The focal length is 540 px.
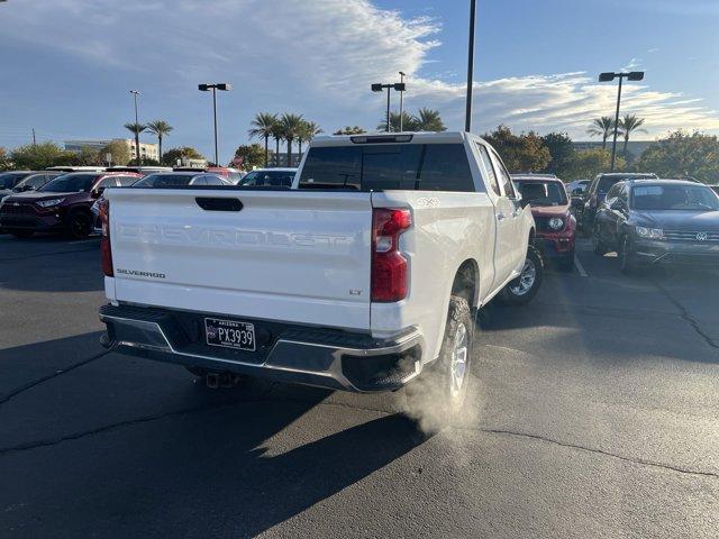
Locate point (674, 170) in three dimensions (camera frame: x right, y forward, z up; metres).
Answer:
(23.63, 40.81, 7.46)

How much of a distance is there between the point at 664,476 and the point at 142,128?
64.0 meters

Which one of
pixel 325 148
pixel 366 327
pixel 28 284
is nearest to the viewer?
pixel 366 327

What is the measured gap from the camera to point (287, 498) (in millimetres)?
3035

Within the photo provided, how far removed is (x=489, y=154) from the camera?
18.1ft

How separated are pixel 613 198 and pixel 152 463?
438 inches

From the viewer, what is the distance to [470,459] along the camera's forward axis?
3445 millimetres

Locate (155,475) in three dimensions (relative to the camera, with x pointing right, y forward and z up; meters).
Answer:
(-1.22, 3.25, -1.23)

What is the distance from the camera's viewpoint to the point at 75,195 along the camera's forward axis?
14445mm

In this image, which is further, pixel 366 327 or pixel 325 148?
pixel 325 148

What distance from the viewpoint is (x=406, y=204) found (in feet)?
9.52

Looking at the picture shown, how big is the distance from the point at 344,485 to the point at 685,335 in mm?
4896

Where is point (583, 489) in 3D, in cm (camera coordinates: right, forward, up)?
(129, 313, -126)

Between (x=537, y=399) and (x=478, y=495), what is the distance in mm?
1537

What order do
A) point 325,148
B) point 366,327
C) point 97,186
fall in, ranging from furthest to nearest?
point 97,186 → point 325,148 → point 366,327

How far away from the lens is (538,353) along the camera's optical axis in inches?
217

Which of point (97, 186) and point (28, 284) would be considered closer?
point (28, 284)

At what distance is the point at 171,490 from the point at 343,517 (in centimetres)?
101

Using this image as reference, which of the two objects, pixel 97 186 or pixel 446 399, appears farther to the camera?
pixel 97 186

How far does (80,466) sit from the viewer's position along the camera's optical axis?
335 centimetres

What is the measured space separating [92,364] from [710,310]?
7588mm

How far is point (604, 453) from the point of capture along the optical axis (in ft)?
11.6

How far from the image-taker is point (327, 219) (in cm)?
296
